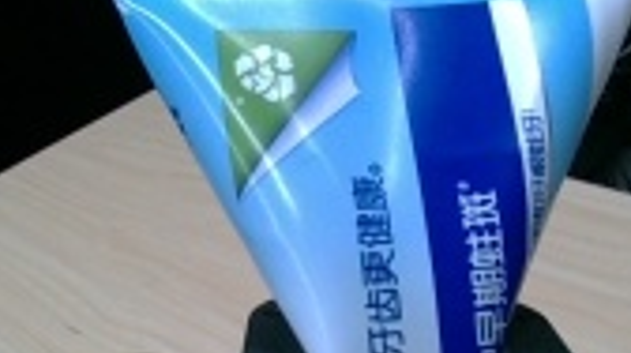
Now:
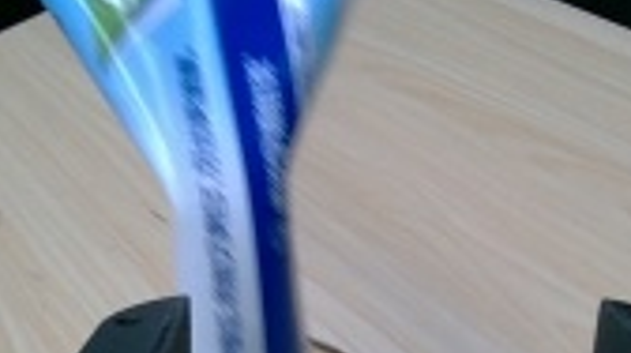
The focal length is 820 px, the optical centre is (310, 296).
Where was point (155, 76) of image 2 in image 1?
moved
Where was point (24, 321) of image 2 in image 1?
out of view
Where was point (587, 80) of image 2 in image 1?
hidden
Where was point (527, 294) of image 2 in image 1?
hidden
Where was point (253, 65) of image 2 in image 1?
moved
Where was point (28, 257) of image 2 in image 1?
out of view
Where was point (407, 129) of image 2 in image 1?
hidden
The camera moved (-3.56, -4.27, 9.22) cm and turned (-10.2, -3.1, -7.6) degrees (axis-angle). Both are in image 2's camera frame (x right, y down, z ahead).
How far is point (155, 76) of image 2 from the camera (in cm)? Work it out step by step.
Match in image 1: it moved, so can't triangulate
Estimated depth ≈ 12.1 cm
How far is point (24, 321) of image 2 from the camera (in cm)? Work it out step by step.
Match in image 1: out of view, so can't triangulate
Estimated depth ≈ 33.6 cm
